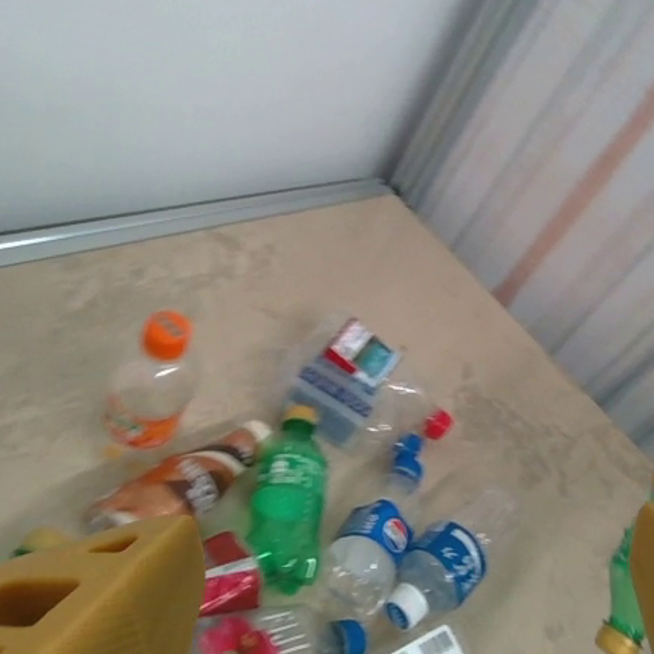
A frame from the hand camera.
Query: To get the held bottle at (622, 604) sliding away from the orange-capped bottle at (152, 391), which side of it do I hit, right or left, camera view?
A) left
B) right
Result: A
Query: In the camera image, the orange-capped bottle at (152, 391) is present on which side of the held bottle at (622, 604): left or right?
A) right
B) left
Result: B
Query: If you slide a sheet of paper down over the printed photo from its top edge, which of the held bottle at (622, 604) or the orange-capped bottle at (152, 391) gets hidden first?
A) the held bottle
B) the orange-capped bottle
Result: B
